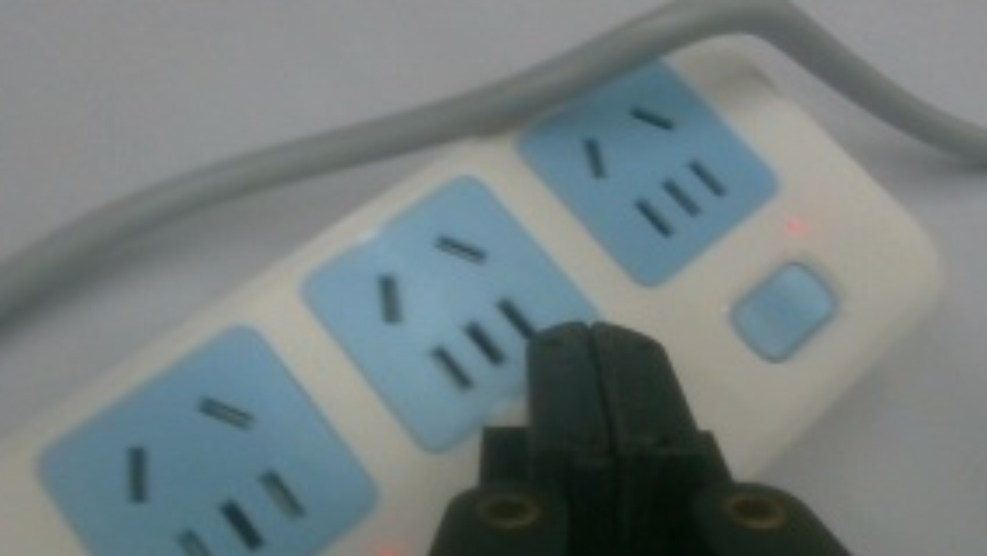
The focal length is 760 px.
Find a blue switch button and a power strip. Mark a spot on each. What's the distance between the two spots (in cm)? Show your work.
Blue switch button: pixel (782, 312), depth ≈ 12.2 cm
Power strip: pixel (236, 484), depth ≈ 10.3 cm
Difference across the image ≈ 8.4 cm
Depth difference = 12.2 - 10.3 = 1.9 cm
Straight-line distance = sqrt(difference across the image^2 + depth difference^2) = sqrt(8.4^2 + 1.9^2) = 8.6 cm
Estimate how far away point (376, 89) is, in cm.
16.1
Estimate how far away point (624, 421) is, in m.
0.080
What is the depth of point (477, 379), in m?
0.112
